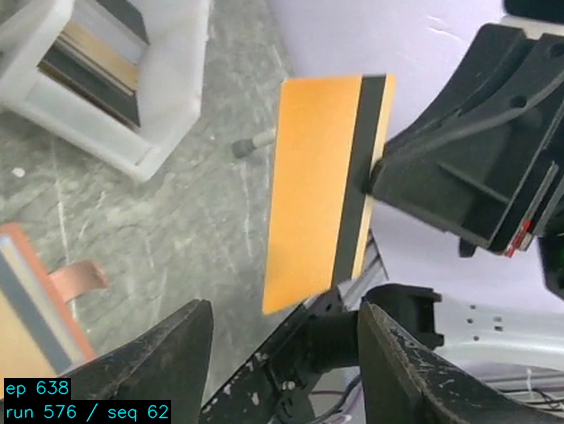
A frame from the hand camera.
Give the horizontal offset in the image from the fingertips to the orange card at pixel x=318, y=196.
0.3 cm to the right
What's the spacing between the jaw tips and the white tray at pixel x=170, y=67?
approximately 32.2 cm
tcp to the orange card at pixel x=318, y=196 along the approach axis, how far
approximately 5.1 cm
